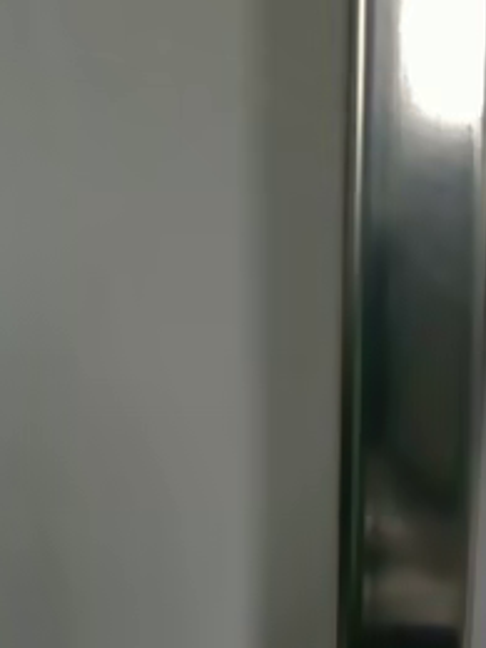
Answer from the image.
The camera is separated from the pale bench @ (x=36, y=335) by 11 cm.
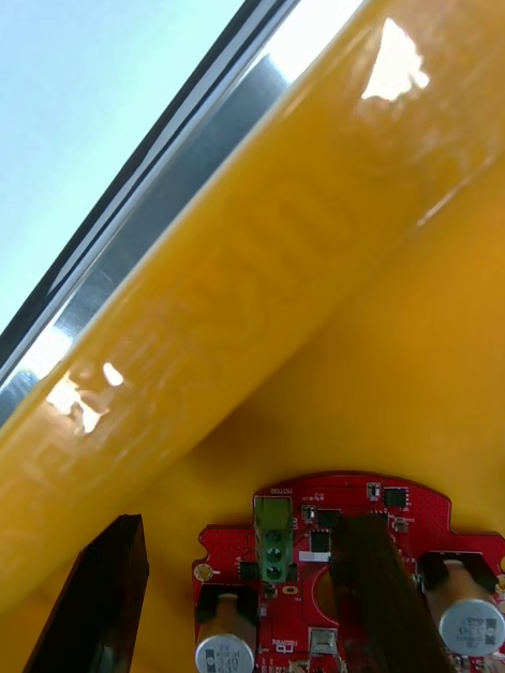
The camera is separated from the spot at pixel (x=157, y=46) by 9 cm.
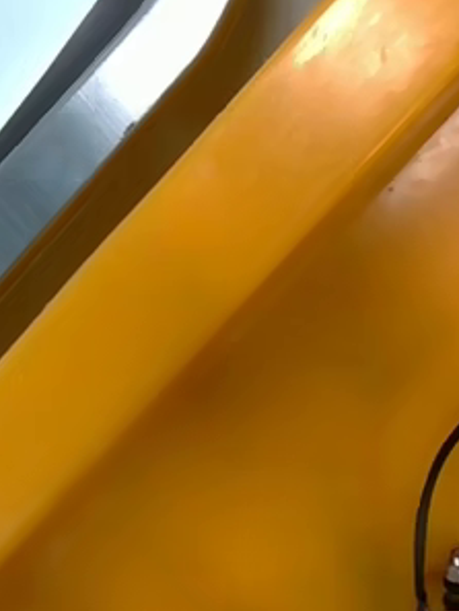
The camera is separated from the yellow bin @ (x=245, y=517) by 16 cm.
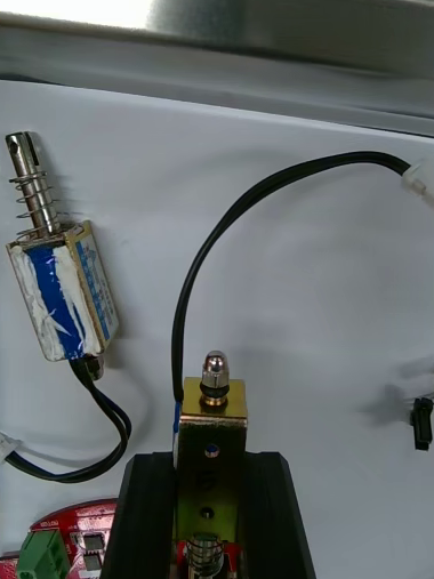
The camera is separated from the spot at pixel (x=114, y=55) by 7 cm.
